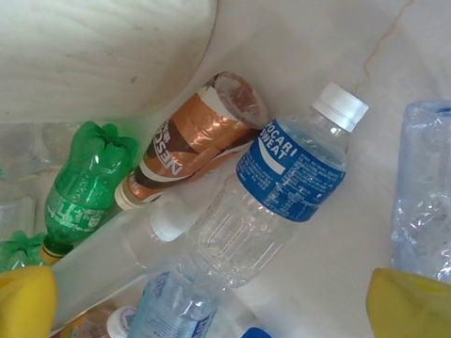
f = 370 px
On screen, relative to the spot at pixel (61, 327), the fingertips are higher.
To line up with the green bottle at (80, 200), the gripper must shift left.
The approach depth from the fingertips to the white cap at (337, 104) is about 152 millimetres.
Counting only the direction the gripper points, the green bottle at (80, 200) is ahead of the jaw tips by 217 millimetres.
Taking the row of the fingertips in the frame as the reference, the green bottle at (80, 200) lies above it.
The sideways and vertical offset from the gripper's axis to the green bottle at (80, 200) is 122 millimetres left and 122 millimetres down.
